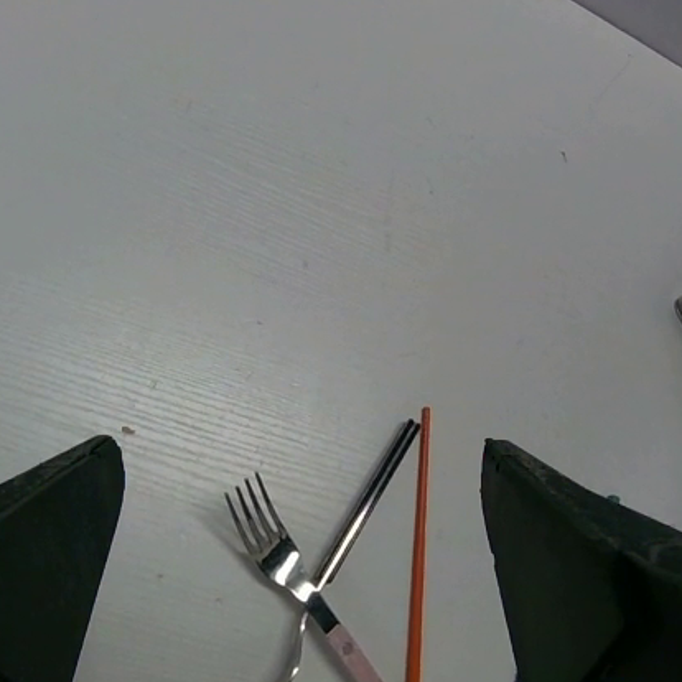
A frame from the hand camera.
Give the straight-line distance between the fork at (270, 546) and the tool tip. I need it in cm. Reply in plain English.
Distance from the claw tips to the fork at (270, 546) is estimated at 22.1 centimetres.
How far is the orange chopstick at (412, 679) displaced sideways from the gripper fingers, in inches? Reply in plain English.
The left-right offset of the orange chopstick at (412, 679) with respect to the end effector is 2.3 inches to the right.
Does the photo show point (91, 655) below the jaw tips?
Yes.
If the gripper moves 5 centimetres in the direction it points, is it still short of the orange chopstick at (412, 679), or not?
no
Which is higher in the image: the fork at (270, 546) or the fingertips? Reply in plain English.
In the image, the fingertips appear higher than the fork at (270, 546).
